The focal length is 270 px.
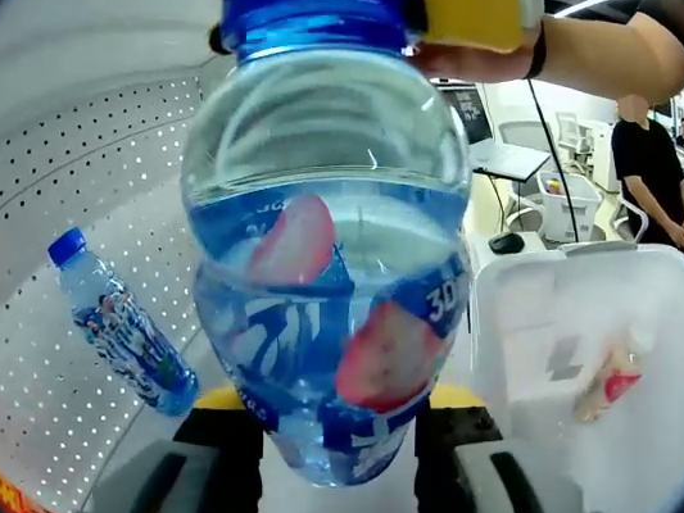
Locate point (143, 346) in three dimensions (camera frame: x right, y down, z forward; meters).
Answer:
(-0.173, 0.080, 0.180)

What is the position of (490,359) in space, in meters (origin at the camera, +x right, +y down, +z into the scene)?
(0.090, 0.062, 0.137)

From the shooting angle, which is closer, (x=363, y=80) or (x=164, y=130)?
(x=363, y=80)

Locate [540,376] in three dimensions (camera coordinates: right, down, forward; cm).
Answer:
(25.1, 15.1, 24.7)

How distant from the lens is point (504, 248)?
0.57 meters

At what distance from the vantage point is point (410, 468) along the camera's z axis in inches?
5.52

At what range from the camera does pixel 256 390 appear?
2.40 inches

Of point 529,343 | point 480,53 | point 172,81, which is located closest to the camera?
point 480,53

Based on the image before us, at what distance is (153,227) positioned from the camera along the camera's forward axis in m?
0.29

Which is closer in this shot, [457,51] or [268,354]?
[268,354]

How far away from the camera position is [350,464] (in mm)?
72

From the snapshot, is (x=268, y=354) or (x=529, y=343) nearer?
(x=268, y=354)

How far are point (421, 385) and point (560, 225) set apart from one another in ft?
4.07

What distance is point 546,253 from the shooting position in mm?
197

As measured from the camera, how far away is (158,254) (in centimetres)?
30.0

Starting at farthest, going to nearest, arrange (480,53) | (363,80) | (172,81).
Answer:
(172,81) > (480,53) > (363,80)

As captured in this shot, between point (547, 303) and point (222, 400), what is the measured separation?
0.27 meters

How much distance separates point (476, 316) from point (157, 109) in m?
0.45

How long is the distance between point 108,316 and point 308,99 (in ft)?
0.74

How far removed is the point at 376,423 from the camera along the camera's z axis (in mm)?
61

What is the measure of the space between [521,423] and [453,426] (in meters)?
0.32

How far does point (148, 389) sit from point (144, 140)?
1.002ft

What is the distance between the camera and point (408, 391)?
0.199ft
